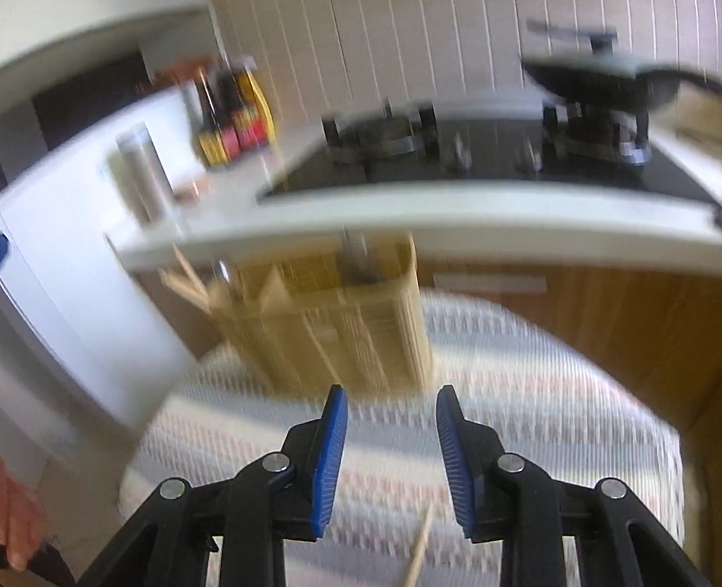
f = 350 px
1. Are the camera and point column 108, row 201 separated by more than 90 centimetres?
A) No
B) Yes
A
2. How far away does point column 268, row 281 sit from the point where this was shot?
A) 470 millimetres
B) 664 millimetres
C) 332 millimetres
C
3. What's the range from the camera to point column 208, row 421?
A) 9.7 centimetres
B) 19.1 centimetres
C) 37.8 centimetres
C
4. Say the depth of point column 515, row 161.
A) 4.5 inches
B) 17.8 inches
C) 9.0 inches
B
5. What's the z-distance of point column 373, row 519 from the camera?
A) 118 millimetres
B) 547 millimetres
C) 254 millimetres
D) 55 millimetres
C
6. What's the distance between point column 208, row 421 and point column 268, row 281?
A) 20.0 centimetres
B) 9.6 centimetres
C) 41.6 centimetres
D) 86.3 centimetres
A
